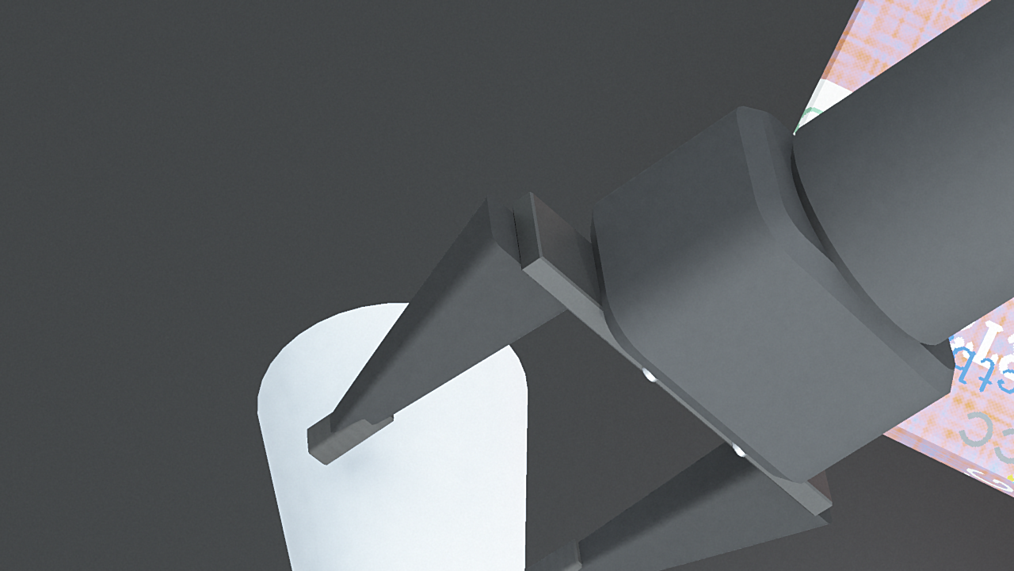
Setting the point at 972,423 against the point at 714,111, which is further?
the point at 714,111

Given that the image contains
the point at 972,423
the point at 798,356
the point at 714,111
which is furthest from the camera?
the point at 714,111

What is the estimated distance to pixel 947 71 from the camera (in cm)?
70.8

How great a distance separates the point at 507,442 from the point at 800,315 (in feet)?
0.33

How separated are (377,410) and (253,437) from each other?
1.30 meters

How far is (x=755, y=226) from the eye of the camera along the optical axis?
71.0 cm

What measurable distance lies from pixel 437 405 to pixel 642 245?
0.267ft

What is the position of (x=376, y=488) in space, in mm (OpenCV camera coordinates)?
(-30, 48, 767)

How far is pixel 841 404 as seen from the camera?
74.2 centimetres

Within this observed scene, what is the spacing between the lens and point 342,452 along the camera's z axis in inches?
30.16

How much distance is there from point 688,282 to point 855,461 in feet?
4.40

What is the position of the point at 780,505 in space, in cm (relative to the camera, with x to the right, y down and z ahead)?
(6.6, 5.3, 78.7)

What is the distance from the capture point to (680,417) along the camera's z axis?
2048mm

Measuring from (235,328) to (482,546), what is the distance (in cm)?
131.2

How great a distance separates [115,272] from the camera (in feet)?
6.80

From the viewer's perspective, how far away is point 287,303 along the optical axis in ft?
6.78

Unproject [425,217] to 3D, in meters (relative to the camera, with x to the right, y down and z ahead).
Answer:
(-0.051, -0.043, 2.076)

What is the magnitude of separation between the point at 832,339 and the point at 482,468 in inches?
3.87

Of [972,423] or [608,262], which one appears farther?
[972,423]

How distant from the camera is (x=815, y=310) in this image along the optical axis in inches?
28.40

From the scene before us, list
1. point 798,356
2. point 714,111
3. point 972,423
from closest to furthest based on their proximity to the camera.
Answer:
1. point 798,356
2. point 972,423
3. point 714,111

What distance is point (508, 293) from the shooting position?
731 mm
